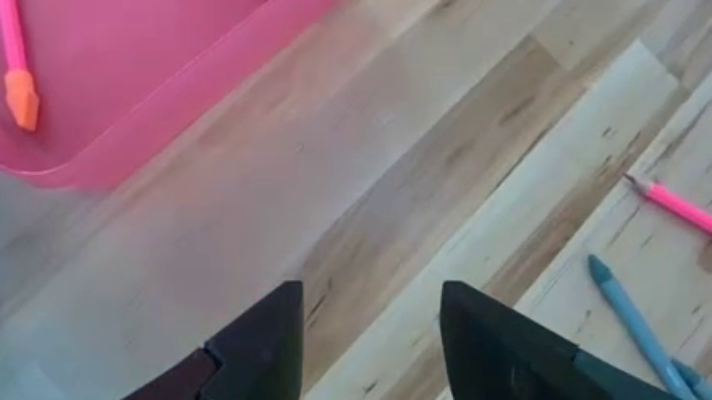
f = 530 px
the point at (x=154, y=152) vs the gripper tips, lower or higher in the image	higher
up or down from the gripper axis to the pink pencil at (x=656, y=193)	down
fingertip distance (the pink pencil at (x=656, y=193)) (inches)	8.8
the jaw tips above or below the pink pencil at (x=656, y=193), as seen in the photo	below
